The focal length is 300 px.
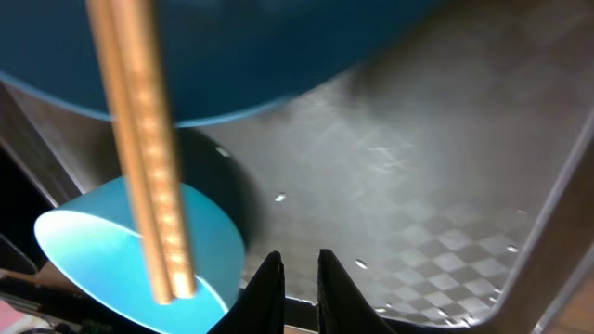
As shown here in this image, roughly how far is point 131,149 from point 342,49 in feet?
0.192

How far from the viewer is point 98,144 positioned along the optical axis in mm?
177

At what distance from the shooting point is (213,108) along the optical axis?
77 millimetres

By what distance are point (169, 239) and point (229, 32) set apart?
0.068m

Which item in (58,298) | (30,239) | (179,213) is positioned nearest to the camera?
(179,213)

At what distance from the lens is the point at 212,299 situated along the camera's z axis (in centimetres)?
20.3

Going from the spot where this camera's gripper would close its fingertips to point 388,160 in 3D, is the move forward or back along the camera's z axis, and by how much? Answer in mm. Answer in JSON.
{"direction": "forward", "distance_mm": 32}

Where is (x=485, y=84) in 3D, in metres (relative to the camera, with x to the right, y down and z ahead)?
(0.064, -0.027, 0.099)

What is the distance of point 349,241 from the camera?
6.45 inches

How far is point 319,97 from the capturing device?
0.119m

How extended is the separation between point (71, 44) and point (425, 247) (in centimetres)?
16.9

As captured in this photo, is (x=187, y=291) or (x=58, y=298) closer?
(x=187, y=291)

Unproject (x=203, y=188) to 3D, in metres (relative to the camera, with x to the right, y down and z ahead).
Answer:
(-0.052, 0.013, 0.172)

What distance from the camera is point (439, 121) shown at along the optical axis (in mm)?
111

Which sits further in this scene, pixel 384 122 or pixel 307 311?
pixel 307 311

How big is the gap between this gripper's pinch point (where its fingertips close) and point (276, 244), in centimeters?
9.2

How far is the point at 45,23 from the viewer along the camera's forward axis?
98 mm

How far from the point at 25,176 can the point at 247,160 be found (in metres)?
0.171

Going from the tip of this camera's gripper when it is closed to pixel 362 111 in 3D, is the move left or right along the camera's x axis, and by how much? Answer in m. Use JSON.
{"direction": "right", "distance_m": 0.027}

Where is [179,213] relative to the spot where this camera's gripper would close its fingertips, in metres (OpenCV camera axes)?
(-0.033, -0.021, -0.007)

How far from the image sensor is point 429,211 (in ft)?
0.449

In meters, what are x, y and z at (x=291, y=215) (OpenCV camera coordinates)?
(-0.001, 0.027, 0.165)

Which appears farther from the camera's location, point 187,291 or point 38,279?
point 38,279

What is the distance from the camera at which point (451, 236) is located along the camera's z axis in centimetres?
14.2

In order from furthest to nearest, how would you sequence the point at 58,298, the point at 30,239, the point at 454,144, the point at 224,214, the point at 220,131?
the point at 58,298 > the point at 30,239 > the point at 224,214 > the point at 220,131 > the point at 454,144

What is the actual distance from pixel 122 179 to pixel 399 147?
142 millimetres

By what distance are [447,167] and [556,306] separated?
86 mm
